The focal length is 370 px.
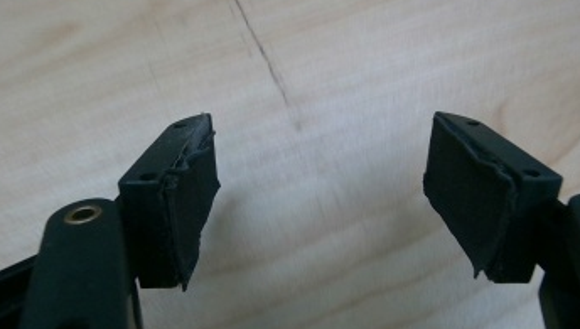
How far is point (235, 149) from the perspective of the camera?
0.407ft

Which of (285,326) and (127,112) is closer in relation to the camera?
(285,326)

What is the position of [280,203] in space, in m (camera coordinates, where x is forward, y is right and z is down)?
(0.117, -0.003, 0.012)

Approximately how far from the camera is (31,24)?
0.147 metres

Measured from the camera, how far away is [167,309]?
0.105 m

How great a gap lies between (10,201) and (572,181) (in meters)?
0.183

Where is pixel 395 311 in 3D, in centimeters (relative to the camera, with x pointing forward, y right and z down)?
(10.5, 3.0, 4.2)

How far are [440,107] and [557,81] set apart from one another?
49mm

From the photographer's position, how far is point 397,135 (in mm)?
126

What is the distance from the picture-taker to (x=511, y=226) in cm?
7.1

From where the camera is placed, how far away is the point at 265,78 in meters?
0.136

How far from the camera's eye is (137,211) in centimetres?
7.2

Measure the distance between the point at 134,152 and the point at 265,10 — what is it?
7.8 cm

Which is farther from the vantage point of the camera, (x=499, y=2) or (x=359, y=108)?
(x=499, y=2)

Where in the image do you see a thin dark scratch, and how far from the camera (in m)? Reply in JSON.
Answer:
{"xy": [267, 56], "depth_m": 0.140}

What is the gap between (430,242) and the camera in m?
0.112
